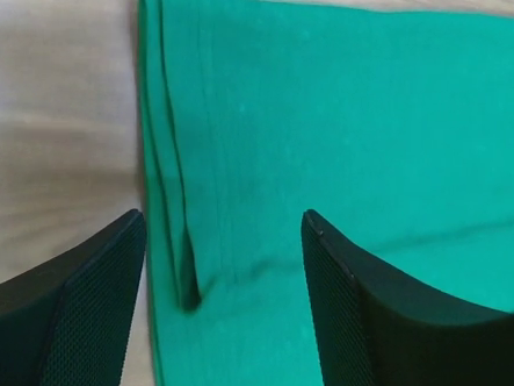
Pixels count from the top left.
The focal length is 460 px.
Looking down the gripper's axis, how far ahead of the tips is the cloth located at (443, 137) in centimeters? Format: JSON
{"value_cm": 8.6}
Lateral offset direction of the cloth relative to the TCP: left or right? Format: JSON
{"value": "right"}
